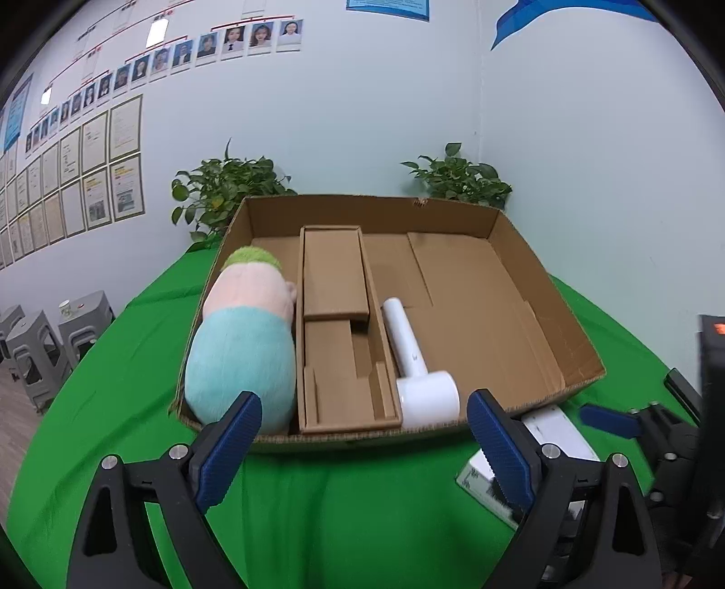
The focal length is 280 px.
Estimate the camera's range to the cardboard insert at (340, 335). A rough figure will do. 11 inches
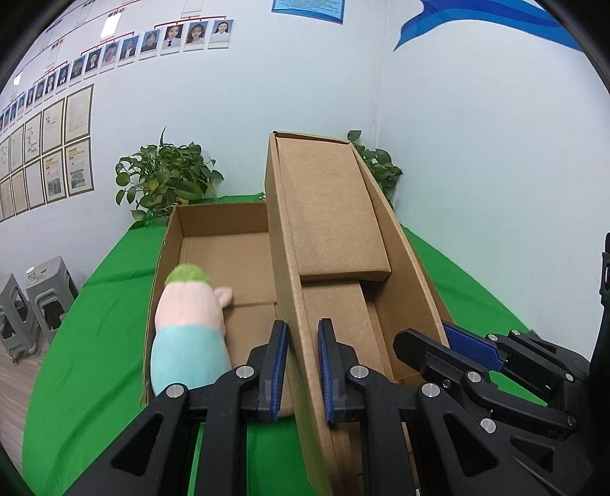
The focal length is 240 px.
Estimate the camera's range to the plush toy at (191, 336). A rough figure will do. 9 inches
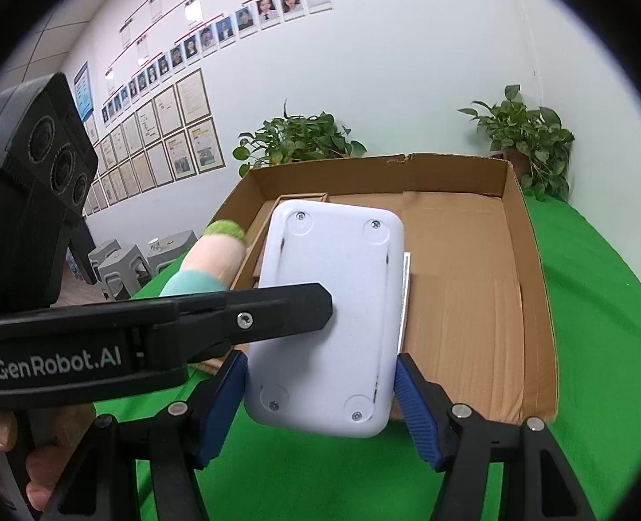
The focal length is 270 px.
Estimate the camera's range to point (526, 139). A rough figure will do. 26 inches
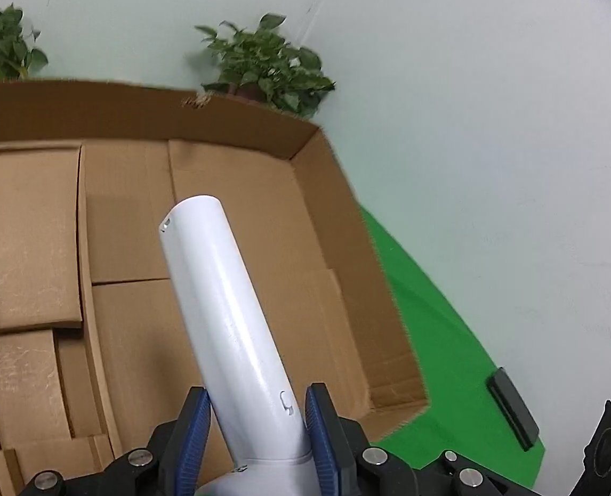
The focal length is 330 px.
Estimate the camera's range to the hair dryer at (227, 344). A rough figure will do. 4 inches
